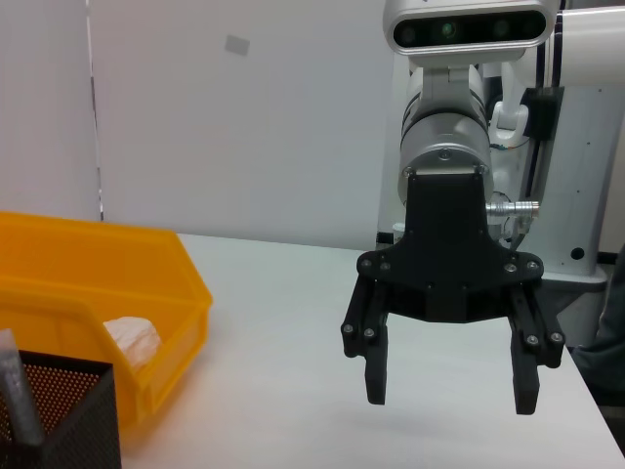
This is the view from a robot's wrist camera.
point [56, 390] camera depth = 34.8 cm.
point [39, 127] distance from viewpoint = 69.5 cm.
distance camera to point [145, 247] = 51.1 cm.
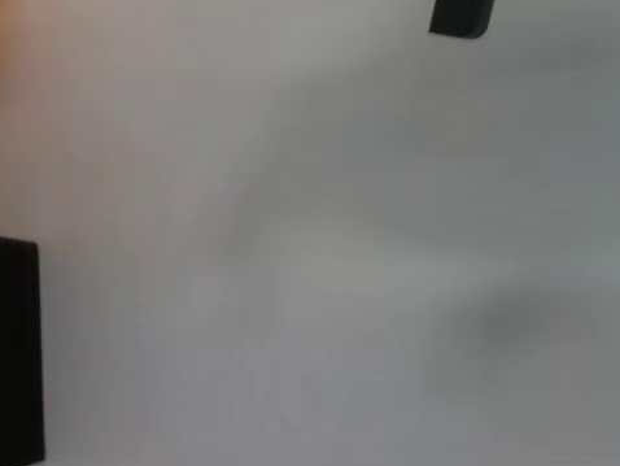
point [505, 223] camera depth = 22.8 cm.
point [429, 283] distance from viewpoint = 23.1 cm.
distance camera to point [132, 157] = 25.9 cm.
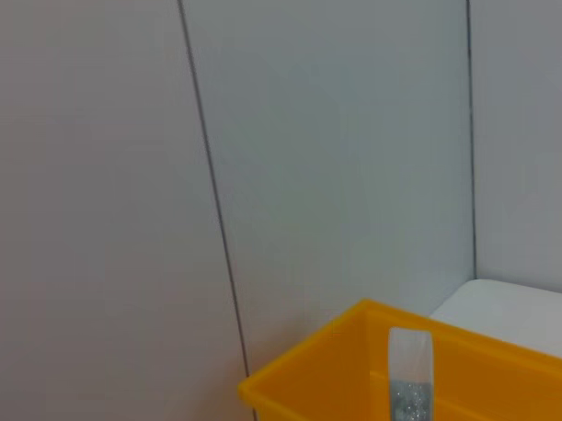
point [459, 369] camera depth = 39.1 cm.
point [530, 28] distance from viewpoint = 59.4 cm.
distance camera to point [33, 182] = 29.0 cm.
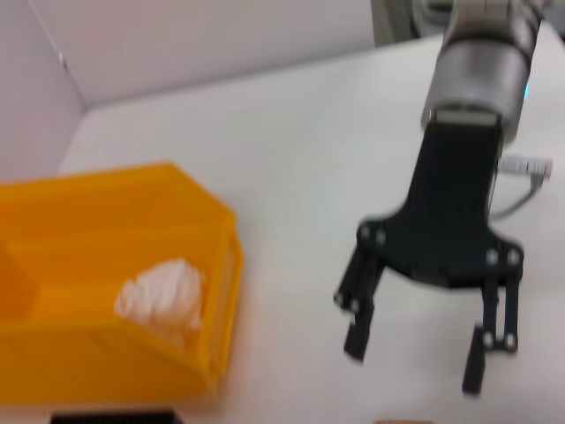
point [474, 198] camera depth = 26.7 cm.
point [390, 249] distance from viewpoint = 26.1 cm.
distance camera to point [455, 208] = 26.6 cm.
